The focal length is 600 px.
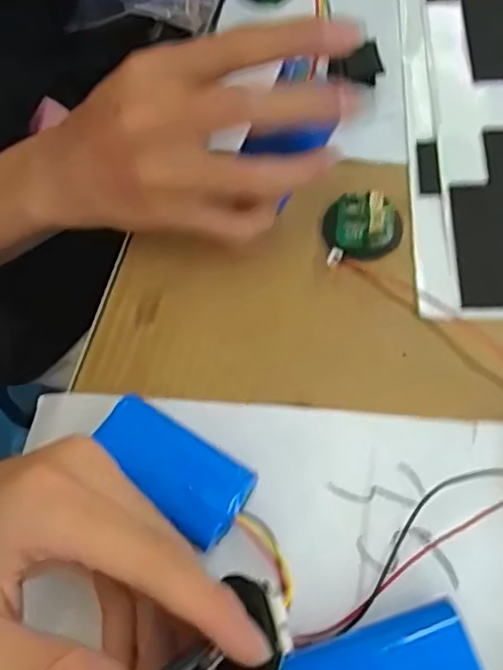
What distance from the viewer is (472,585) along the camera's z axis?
0.23m

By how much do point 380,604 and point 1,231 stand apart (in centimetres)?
24.7

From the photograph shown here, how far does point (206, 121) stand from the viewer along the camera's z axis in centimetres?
23.8

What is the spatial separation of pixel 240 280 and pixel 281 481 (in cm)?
9.8

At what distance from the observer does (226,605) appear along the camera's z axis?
0.623 ft

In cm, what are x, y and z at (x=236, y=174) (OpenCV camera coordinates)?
(-0.6, -6.7, 25.1)

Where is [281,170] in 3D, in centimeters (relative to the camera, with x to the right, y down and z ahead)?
(1.3, -6.9, 25.3)

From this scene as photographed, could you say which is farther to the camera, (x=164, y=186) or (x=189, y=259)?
(x=189, y=259)

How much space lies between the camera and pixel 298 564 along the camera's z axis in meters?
0.24

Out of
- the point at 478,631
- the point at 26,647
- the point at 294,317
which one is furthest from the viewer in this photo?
the point at 294,317

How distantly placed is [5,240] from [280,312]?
0.15 meters

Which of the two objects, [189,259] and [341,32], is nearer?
[341,32]

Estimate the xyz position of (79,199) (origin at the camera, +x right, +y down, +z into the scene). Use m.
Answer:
(-0.081, -0.064, 0.288)

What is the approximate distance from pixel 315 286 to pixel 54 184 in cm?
13.2

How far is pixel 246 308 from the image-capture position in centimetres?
28.8

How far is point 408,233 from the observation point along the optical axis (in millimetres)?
295

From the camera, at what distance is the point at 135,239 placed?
309 millimetres

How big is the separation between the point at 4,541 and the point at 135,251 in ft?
0.54

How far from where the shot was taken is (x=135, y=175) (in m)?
0.26

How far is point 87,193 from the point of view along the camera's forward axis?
11.17 inches

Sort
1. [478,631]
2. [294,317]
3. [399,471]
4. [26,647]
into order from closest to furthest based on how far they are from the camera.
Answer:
[26,647]
[478,631]
[399,471]
[294,317]

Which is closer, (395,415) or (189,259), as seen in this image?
(395,415)

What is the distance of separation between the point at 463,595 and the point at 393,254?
15.3 centimetres
